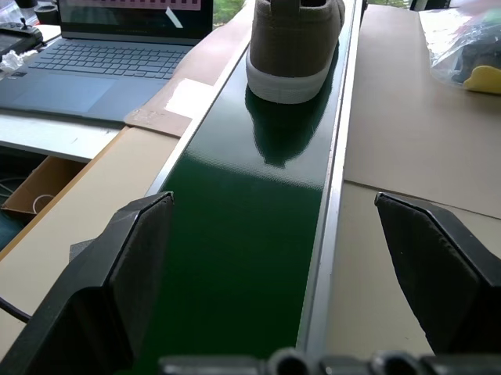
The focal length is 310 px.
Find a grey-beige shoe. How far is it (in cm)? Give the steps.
Location: (296, 40)
Edge pixels: (250, 42), (332, 55)
Span in pixels = √((332 - 250)² + (55 - 42)²) = 83 px
Actual span ≈ 5.7 cm
Depth = focal length × actual span / span in pixels = 310 × 5.7 / 83 = 21.3 cm
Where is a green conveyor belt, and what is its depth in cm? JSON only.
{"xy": [242, 233], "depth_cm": 15.2}
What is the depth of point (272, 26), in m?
0.19
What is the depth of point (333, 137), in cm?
19.4
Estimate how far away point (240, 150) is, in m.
0.19
